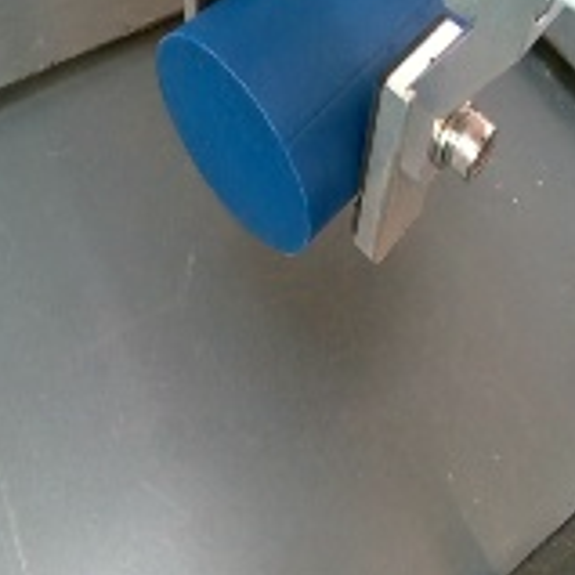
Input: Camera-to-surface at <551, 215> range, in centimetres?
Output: From the lens, the surface at <551, 215> is about 22.0 cm away.
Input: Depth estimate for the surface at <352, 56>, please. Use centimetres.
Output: Seen from the camera, the surface at <352, 56> lies at a depth of 12.5 cm.
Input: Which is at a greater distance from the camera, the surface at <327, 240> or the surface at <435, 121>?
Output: Of the pair the surface at <327, 240> and the surface at <435, 121>, the one farther out is the surface at <327, 240>.
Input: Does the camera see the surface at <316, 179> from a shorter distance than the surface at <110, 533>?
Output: yes
